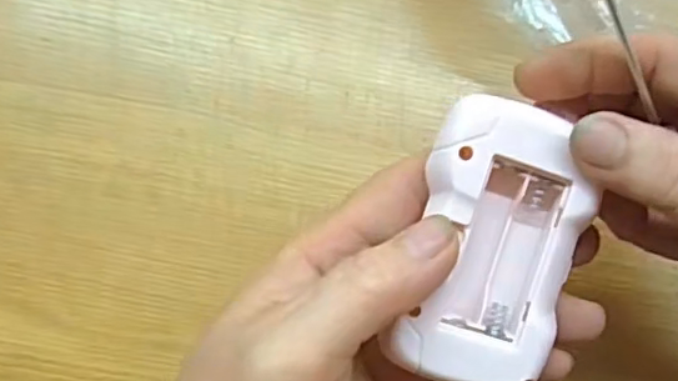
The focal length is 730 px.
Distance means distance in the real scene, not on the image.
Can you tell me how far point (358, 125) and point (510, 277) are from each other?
0.12 meters

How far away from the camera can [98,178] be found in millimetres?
330

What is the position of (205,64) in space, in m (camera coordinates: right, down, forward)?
(-0.053, -0.053, 0.337)

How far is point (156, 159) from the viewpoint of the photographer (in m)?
0.33

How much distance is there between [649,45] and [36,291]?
0.831 feet

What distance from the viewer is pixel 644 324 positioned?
0.29 metres

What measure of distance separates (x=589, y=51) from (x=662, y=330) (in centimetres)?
14.4

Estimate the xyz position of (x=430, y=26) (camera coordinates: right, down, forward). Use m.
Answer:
(0.043, -0.072, 0.328)

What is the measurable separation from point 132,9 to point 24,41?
46 mm

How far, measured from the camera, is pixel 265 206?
32.3 cm

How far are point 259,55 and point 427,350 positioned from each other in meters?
0.17

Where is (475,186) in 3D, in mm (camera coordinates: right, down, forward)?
(40, -1, 207)

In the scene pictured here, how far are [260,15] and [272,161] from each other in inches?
2.58

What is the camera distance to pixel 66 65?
0.34m

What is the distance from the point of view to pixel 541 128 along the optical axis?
0.680 feet

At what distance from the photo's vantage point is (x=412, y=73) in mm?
325

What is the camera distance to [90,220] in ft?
1.07

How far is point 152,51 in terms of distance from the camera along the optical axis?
341mm
